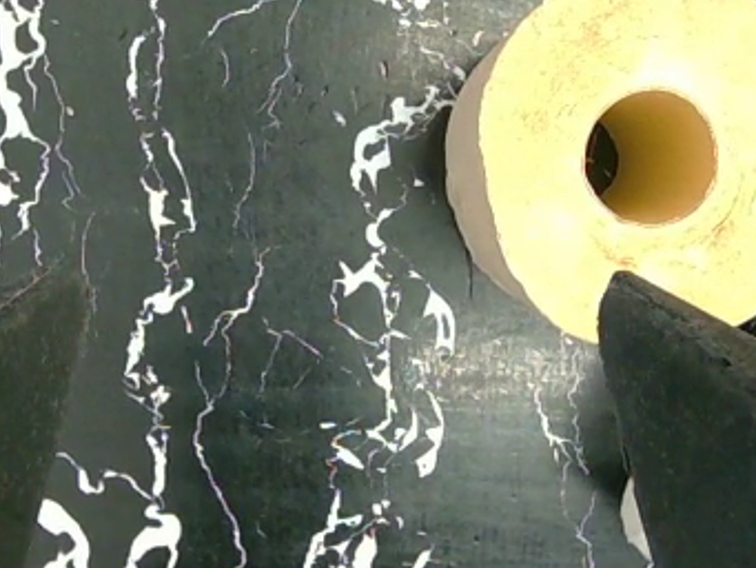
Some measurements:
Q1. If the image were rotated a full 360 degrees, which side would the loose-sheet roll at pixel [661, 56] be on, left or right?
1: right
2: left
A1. 1

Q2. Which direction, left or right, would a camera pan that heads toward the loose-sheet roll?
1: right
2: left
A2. 1

